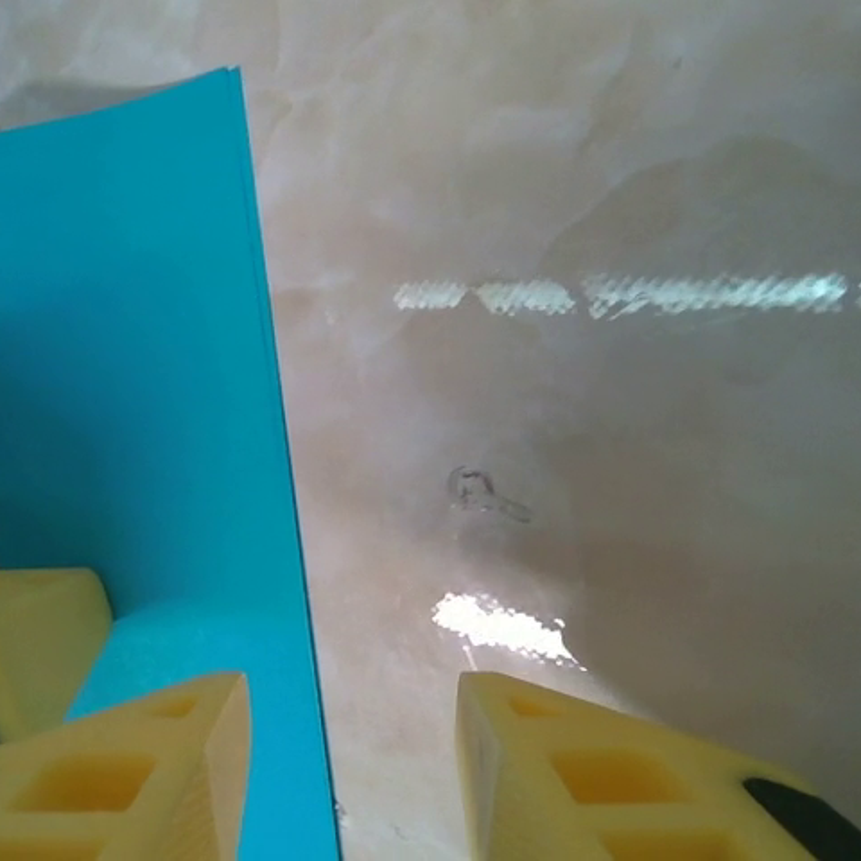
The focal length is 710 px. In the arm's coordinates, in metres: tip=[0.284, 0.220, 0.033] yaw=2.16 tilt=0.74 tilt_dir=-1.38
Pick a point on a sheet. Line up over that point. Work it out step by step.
Sheet: at (117, 359)
Spot straight below the gripper: (459, 635)
Offset right in the image ≈ -0.076 m
Offset up in the image ≈ 0.041 m
Image right, in the arm's axes = (cos(yaw), sin(yaw)) = (cos(2.16), sin(2.16)) = (-0.556, 0.831)
Image up, in the arm's axes = (-sin(yaw), cos(yaw)) = (-0.831, -0.556)
Move = offset right · image right + offset up · image up = -0.076 · (-0.556, 0.831) + 0.041 · (-0.831, -0.556) = (0.008, -0.086) m
Target = tip + move = (0.284, 0.220) + (0.008, -0.086) = (0.292, 0.134) m
Length of the move = √(0.008² + (-0.086)²) = 0.086 m
Lined up to begin with (within 0.02 m)? 0.086 ≥ 0.02, so no
